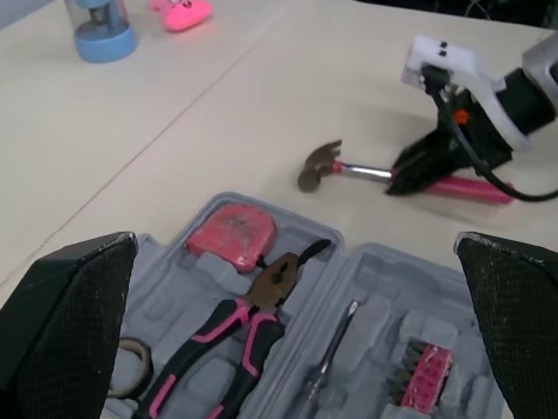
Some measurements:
Find the screwdriver and give the pixel.
=> column 320, row 373
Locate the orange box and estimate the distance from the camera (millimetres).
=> The camera can't see the orange box from here.
How do point column 466, row 384 and point column 113, row 180 compare, which is closer to the camera?
=> Point column 466, row 384.
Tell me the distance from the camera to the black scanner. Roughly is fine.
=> I don't see the black scanner anywhere in the frame.
